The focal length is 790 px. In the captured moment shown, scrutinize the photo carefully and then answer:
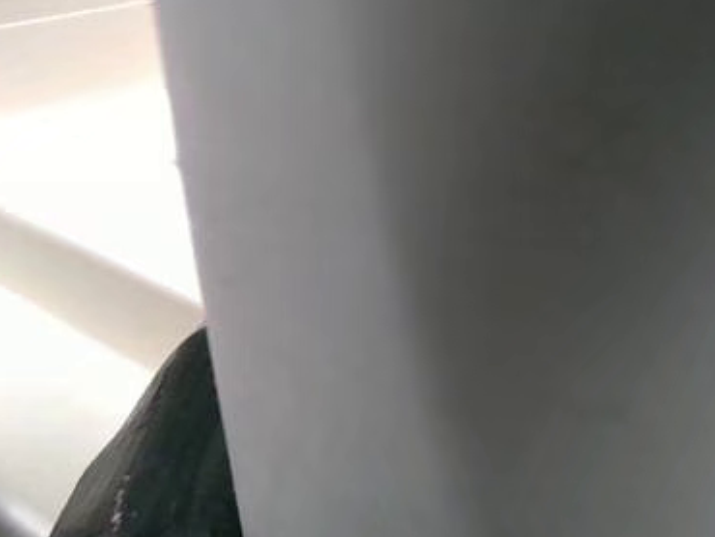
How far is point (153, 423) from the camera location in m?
0.066

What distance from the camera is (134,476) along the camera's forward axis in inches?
2.45

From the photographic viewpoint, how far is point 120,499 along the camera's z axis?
0.061 m

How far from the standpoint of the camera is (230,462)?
0.063m

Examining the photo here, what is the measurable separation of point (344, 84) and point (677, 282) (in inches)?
1.02

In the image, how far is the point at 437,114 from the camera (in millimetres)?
49

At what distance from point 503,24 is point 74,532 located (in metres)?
0.048

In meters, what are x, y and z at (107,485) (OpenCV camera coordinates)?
(-0.020, 0.017, 0.063)

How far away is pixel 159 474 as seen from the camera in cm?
6.2

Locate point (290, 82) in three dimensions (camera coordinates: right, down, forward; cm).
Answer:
(-0.4, -1.3, 5.2)

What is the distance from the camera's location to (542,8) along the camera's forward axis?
0.147ft

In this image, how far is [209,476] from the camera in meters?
0.062

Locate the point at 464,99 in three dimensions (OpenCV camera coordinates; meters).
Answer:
(0.007, -0.010, 0.048)

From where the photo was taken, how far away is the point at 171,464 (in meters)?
0.062
